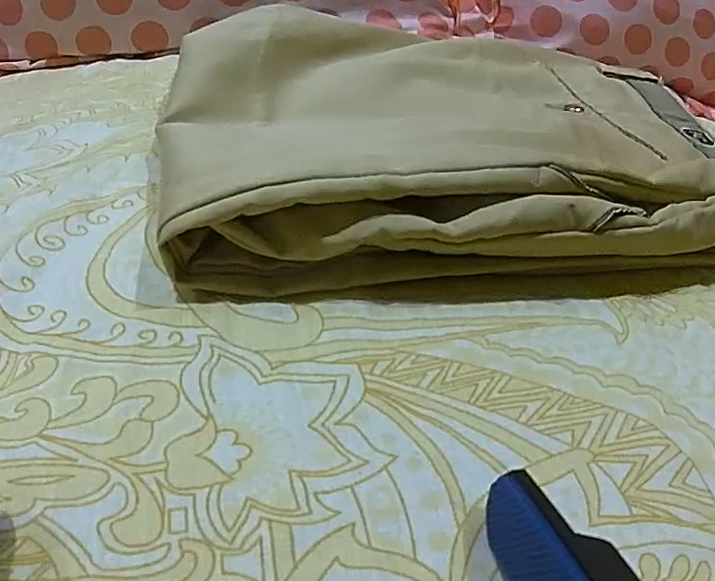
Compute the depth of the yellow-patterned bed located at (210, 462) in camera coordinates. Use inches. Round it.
Its depth is about 5 in.

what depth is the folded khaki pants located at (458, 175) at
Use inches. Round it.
Around 7 in.

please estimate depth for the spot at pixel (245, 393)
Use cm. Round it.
It's roughly 14 cm from the lens.

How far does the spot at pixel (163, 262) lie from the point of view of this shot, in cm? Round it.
Its depth is about 17 cm.

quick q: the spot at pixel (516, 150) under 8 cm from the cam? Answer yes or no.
No.

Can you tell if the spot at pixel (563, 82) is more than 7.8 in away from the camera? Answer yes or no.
Yes.

